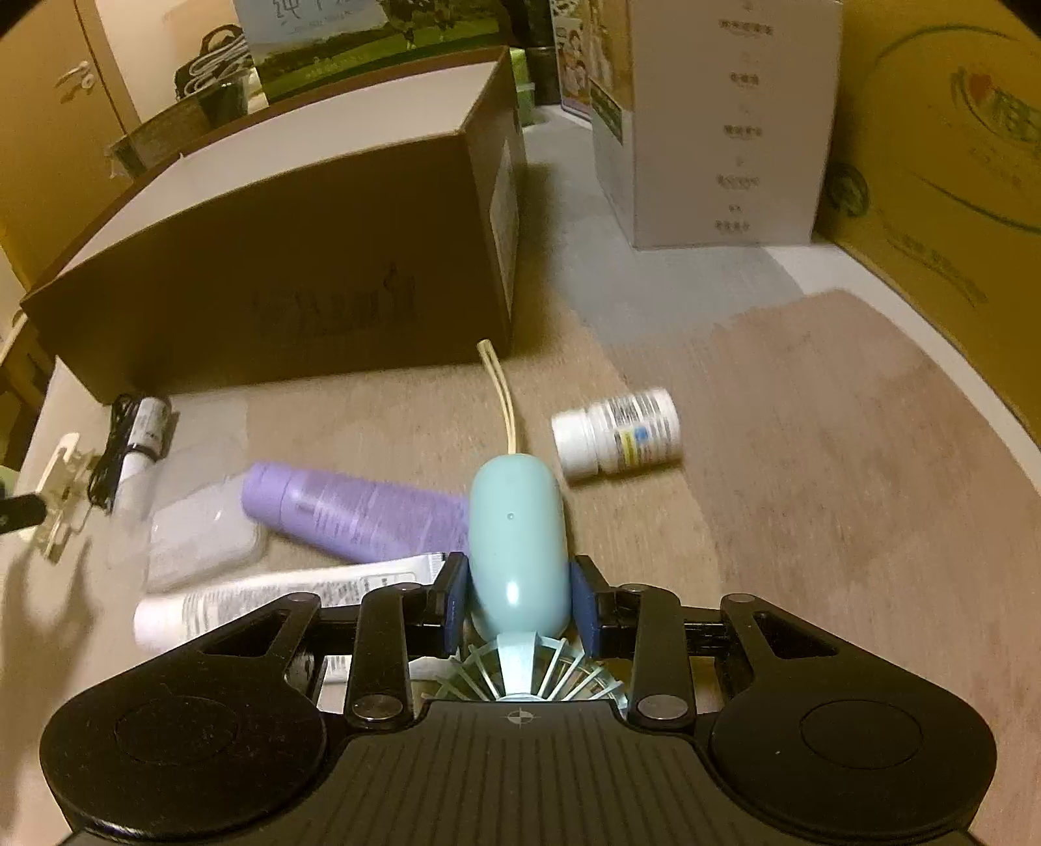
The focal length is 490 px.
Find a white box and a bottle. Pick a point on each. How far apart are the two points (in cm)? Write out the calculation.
White box: at (714, 98), depth ≈ 19.8 cm
Bottle: at (634, 430), depth ≈ 17.5 cm
Gap across the image ≈ 19.6 cm
Depth gap = 19.8 - 17.5 = 2.3 cm
Total distance = √(gap across the image² + depth gap²) = √(19.6² + 2.3²) = 19.7 cm
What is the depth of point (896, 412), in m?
0.189
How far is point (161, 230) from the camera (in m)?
0.166
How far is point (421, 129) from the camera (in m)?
0.339
